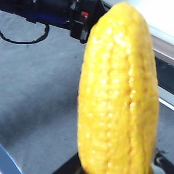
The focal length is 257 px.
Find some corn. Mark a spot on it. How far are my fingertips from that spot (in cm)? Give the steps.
Where the fingertips would meet: pixel (118, 157), depth ~ 13.4 cm
Corn: pixel (118, 119), depth ~ 10.0 cm
Ahead = object depth - fingertip depth = 10.0 - 13.4 = -3.4 cm
Right of the fingertips ~ 0.0 cm
Down from the fingertips ~ -2.1 cm
Distance = sqrt(ahead**2 + right**2 + down**2) = sqrt((-3.4)**2 + 0.0**2 + (-2.1)**2) = 4.0 cm
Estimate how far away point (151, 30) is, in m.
0.36
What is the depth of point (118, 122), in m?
0.10
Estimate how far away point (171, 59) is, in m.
0.33
